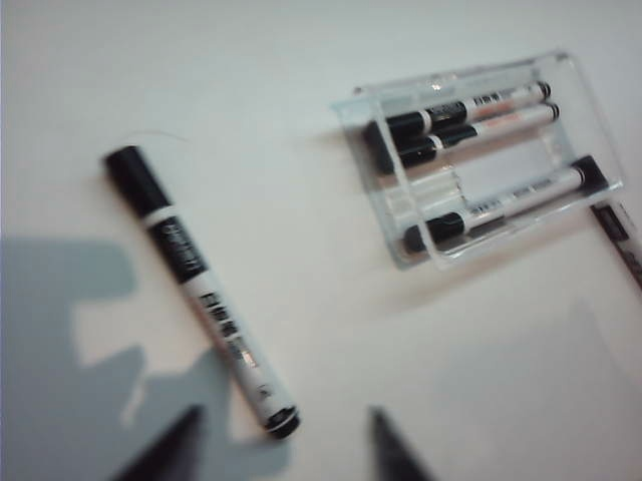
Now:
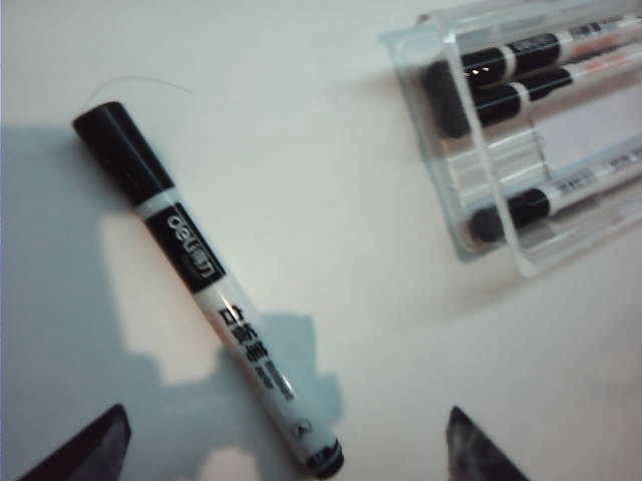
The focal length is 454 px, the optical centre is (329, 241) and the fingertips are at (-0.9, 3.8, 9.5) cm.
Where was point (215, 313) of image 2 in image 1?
[197, 299]
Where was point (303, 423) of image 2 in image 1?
[265, 387]
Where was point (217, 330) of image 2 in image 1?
[198, 312]
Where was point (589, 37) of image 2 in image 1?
[488, 103]
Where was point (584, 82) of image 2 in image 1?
[487, 135]
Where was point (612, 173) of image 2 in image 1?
[515, 201]
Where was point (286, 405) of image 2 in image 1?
[251, 372]
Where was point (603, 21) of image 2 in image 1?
[500, 92]
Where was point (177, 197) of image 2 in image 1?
[174, 213]
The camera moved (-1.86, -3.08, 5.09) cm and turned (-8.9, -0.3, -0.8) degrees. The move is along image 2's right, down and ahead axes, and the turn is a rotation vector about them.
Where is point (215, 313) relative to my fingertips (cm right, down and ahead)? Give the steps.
Match in image 1: (197, 299)
Lens distortion: small
With the camera's turn undone = (197, 299) rotated by (8.9, 0.3, 0.8) degrees = (200, 226)
Disparity in y = 226 - 313 = -87 px
Pixels from centre = 226 - 241 = -15 px
Depth = (focal length * move down - pixels from centre * move ahead) / disparity = (454 * (-3.08) - (-15) * 5.09) / (-87) = (-1398.32 - (-76.35)) / (-87) = -1321.97 / (-87) = 15.2 cm
Right of the camera = (x - centre x) * depth / focal length = (215 - 329) * 15.2 / 454 = -3.8 cm
Down from the camera = (y - centre y) * depth / focal length = (313 - 241) * 15.2 / 454 = 2.4 cm
Offset = (right, down, depth) - fingertips = (-3.8, 2.4, 15.2) - (-0.9, 3.8, 9.5) = (-2.9, -1.4, 5.7) cm
Between the fingers? no
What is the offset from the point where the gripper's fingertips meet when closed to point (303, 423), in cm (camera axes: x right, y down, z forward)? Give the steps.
Match in image 1: (265, 387)
Lens distortion: small
With the camera's turn undone = (265, 387) rotated by (8.9, 0.3, 0.8) degrees = (268, 311)
Disparity in y = 311 - 423 = -112 px
Pixels from centre = 311 - 241 = 70 px
Depth = (focal length * move down - pixels from centre * move ahead) / disparity = (454 * (-3.08) - 70 * 5.09) / (-112) = (-1398.32 - 356.3) / (-112) = -1754.62 / (-112) = 15.7 cm
Right of the camera = (x - centre x) * depth / focal length = (303 - 329) * 15.7 / 454 = -0.9 cm
Down from the camera = (y - centre y) * depth / focal length = (423 - 241) * 15.7 / 454 = 6.3 cm
Offset = (right, down, depth) - fingertips = (-0.9, 6.3, 15.7) - (-0.9, 3.8, 9.5) = (0.0, 2.5, 6.2) cm
Between the fingers? no
